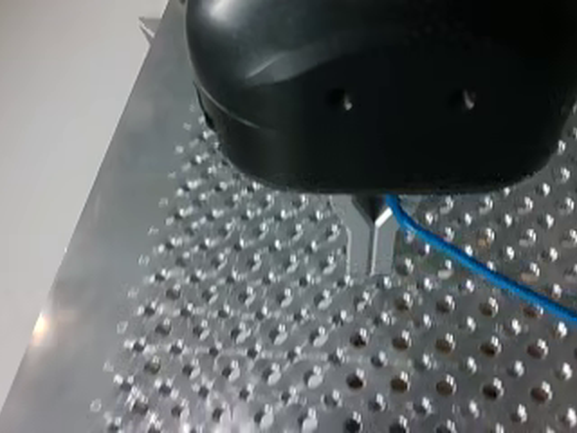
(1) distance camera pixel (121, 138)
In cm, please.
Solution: I'd say 36.7 centimeters.
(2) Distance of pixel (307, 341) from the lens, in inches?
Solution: 10.4 inches.
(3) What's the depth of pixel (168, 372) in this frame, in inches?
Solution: 10.6 inches or so.
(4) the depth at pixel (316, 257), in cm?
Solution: It's roughly 28.9 centimeters from the lens.
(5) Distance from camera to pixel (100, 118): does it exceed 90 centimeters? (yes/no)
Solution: no
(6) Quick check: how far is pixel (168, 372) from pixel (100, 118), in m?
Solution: It comes to 0.225 meters.
